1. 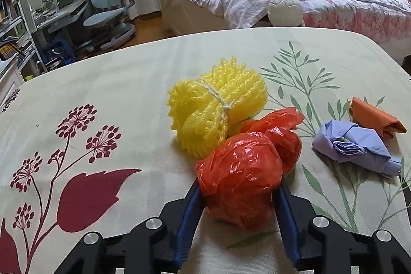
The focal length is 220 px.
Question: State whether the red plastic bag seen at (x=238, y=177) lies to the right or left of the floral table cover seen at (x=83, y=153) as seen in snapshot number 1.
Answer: right

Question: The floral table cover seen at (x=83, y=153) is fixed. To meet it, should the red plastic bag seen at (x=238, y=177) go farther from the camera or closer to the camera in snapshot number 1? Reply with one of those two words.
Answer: farther

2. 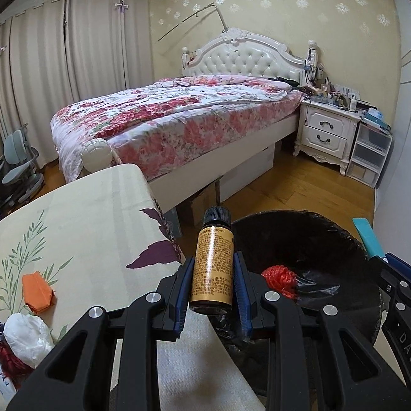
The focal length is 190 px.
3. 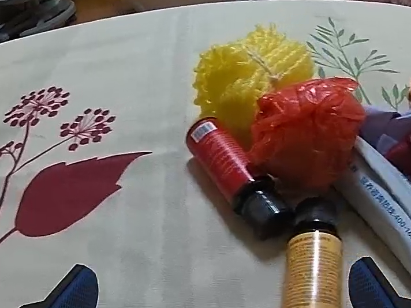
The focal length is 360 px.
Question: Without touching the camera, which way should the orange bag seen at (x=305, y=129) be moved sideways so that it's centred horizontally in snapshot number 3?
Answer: left

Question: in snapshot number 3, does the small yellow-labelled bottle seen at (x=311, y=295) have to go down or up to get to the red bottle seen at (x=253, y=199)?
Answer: up

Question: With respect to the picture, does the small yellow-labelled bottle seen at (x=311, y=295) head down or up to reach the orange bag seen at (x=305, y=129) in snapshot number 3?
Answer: up

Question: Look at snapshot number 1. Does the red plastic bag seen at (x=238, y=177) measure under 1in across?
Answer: no

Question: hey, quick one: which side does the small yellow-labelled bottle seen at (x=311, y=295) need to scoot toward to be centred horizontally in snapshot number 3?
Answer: left

